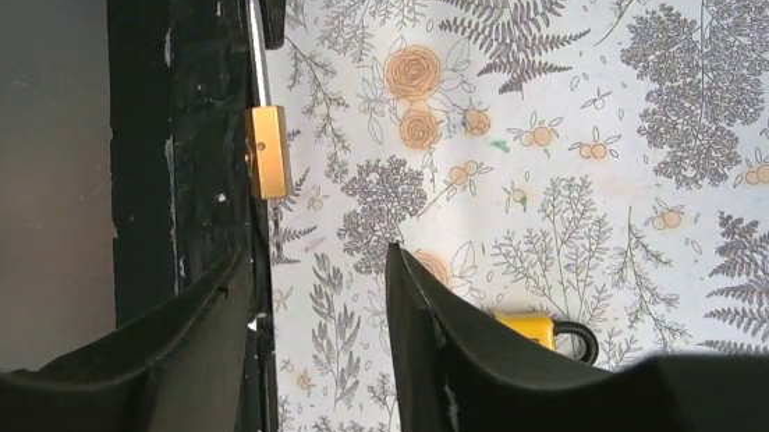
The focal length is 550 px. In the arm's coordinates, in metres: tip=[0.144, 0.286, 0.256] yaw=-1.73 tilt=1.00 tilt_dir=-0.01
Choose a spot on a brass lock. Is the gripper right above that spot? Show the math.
Brass lock: pixel (535, 326)
Going straight down, the gripper lands at: (402, 255)
Gap right in the image ≈ 0.084 m
Gap up in the image ≈ -0.043 m
Image right, in the arm's axes = (cos(yaw), sin(yaw)) = (cos(-1.73), sin(-1.73)) = (-0.159, -0.987)
Image up, in the arm's axes = (-sin(yaw), cos(yaw)) = (0.987, -0.159)
Move = gap right · image right + gap up · image up = 0.084 · (-0.159, -0.987) + (-0.043) · (0.987, -0.159) = (-0.056, -0.076) m
New position = tip + move = (0.144, 0.286) + (-0.056, -0.076) = (0.088, 0.210) m
Distance to move = √((-0.056)² + (-0.076)²) = 0.094 m
Lined up (within 0.02 m)? 0.094 ≥ 0.02, so no
